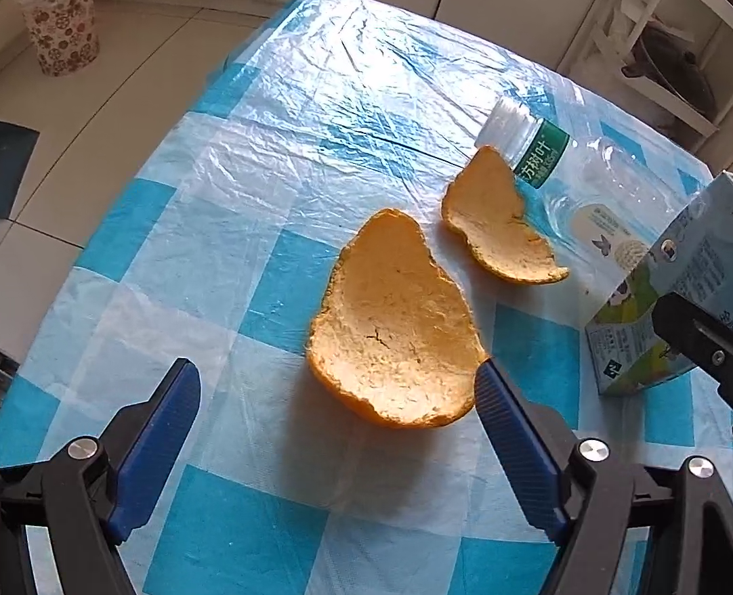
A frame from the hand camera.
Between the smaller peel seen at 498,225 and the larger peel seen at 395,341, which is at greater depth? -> the smaller peel
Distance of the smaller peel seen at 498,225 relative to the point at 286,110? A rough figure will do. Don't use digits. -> one hundred thirty-nine millimetres
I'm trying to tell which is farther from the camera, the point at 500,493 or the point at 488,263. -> the point at 488,263
